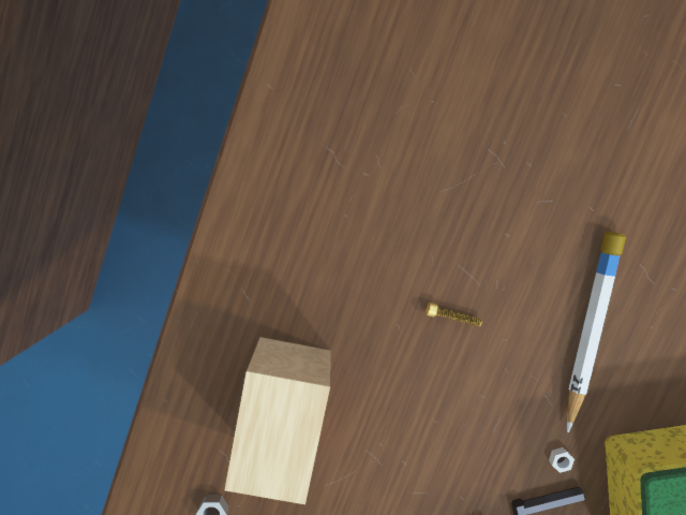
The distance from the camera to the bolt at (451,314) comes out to 263 mm.
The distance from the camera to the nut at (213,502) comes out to 276 mm.
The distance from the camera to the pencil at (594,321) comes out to 260 mm.
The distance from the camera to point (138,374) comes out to 956 mm.
